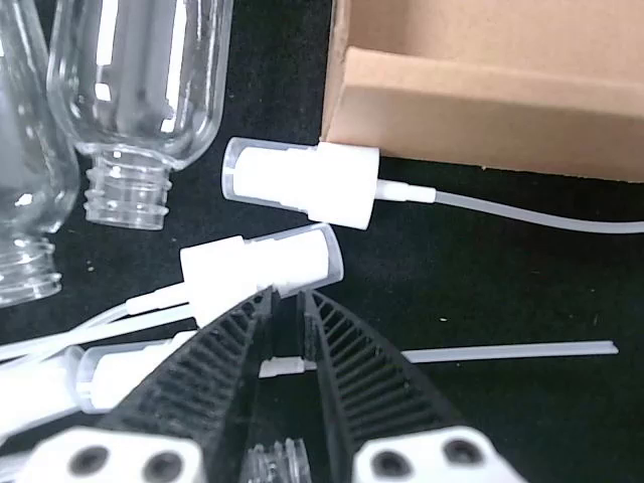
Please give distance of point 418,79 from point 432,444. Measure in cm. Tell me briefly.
distance from point 418,79 to point 432,444 is roughly 6.8 centimeters
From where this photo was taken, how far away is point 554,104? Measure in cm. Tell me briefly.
The range from the camera to point 554,104 is 9.3 centimeters.
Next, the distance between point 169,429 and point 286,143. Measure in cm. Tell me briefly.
The distance of point 169,429 from point 286,143 is about 9.5 centimeters.
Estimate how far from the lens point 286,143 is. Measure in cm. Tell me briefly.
Point 286,143 has a depth from the camera of 15.1 centimeters.
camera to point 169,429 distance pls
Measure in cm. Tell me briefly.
Relative to the camera, point 169,429 sits at a depth of 8.4 centimeters.
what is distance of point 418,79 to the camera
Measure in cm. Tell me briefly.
Point 418,79 lies at roughly 9.1 centimeters from the camera.
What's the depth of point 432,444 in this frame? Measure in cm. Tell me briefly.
Point 432,444 appears at a camera distance of 7.7 centimeters.
